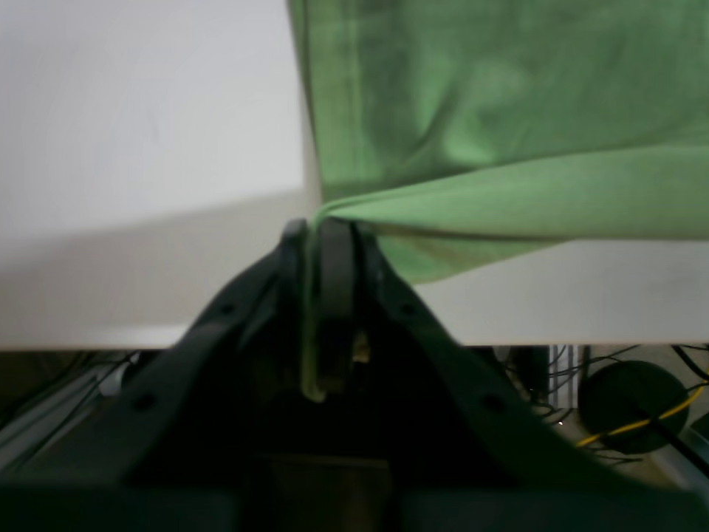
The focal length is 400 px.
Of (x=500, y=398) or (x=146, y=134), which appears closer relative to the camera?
(x=500, y=398)

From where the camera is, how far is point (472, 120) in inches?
6.06

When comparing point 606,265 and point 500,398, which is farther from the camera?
point 606,265

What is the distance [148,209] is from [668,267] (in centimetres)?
23.0

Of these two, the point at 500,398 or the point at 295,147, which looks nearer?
the point at 500,398

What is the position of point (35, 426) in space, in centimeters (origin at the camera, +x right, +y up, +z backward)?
(-39.3, -19.8, -45.9)

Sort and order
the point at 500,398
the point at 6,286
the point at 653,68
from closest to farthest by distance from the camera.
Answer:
1. the point at 500,398
2. the point at 653,68
3. the point at 6,286

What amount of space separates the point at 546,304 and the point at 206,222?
158mm

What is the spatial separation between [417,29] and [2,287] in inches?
9.83

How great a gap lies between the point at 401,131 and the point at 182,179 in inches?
4.07

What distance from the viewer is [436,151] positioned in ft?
0.512

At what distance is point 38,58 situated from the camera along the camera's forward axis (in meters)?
0.181

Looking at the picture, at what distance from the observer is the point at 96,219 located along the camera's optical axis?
0.636 feet

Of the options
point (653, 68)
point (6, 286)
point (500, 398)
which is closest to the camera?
point (500, 398)

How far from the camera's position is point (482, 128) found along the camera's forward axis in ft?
0.507

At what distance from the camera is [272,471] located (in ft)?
1.739

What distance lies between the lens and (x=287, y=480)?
20.84 inches

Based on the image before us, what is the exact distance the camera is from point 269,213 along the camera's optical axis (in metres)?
0.182

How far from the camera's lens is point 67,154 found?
7.45 inches

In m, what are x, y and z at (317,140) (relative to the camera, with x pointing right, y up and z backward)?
(-0.016, 0.053, -0.171)

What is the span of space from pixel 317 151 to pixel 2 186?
0.563 feet

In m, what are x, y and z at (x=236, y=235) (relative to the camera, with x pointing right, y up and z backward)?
(-0.056, 0.015, -0.186)

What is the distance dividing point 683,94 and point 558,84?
0.141ft
